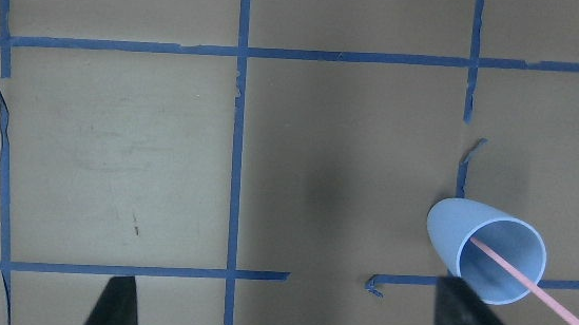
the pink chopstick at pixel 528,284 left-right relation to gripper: right
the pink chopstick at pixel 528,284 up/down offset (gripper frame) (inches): 4.1 down
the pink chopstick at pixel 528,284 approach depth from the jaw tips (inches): 8.7
